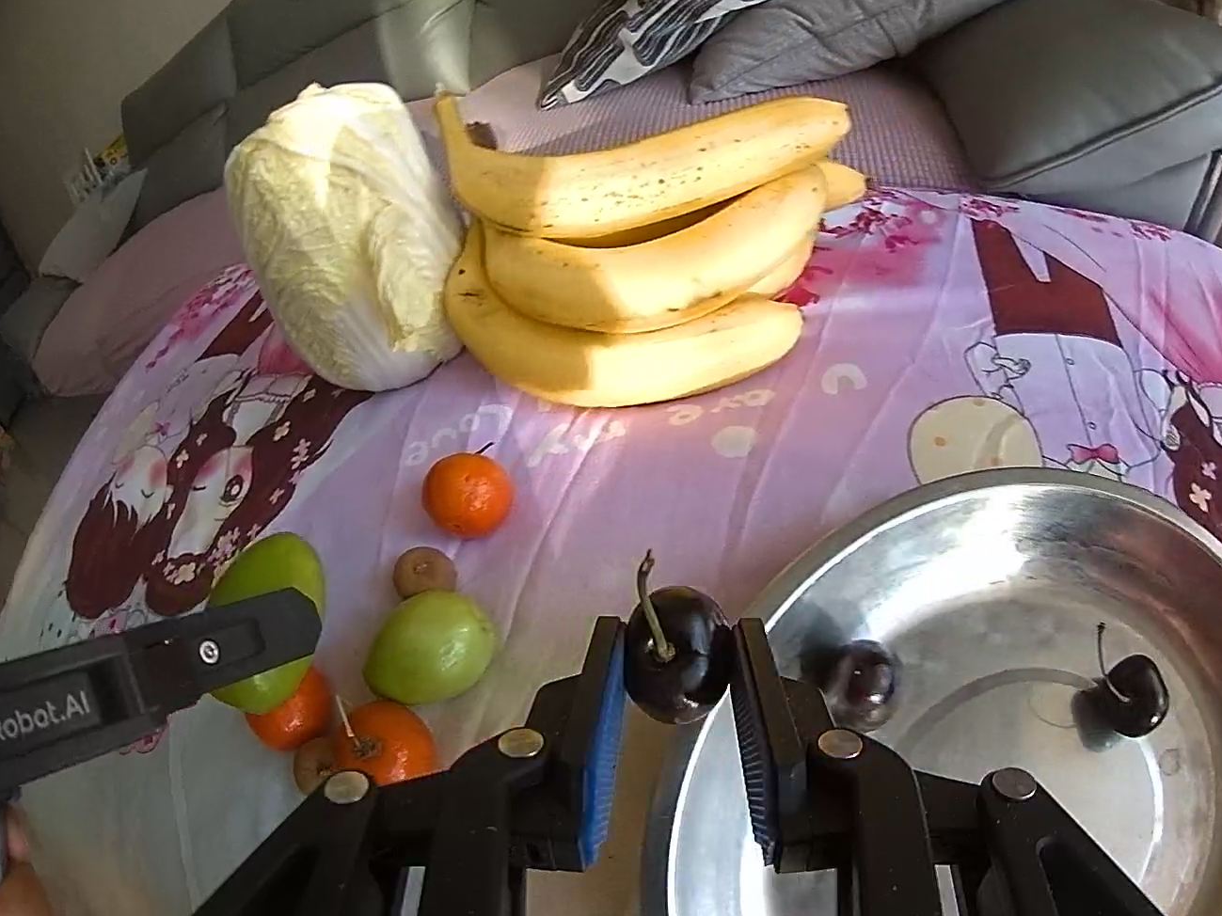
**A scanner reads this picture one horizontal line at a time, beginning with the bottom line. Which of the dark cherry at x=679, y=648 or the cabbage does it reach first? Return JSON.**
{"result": "the dark cherry"}

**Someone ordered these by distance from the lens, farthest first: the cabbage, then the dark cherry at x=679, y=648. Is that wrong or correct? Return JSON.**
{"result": "correct"}

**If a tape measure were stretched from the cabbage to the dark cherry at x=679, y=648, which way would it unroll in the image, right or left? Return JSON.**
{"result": "right"}

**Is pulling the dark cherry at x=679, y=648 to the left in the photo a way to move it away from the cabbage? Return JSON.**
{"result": "no"}

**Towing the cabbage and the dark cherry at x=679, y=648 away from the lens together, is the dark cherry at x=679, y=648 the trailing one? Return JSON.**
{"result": "yes"}

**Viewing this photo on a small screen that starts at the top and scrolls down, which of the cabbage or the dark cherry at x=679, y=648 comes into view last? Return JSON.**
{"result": "the dark cherry"}

